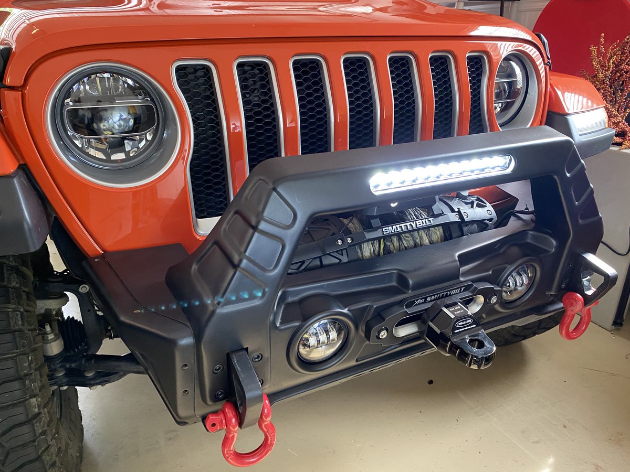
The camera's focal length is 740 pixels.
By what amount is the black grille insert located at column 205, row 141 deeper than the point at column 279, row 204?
approx. 0.26m
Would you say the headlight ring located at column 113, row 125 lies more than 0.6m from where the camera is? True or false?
true
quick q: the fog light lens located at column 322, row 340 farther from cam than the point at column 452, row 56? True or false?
false
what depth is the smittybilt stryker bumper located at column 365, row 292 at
approx. 1.44m
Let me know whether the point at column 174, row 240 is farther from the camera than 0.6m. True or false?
true
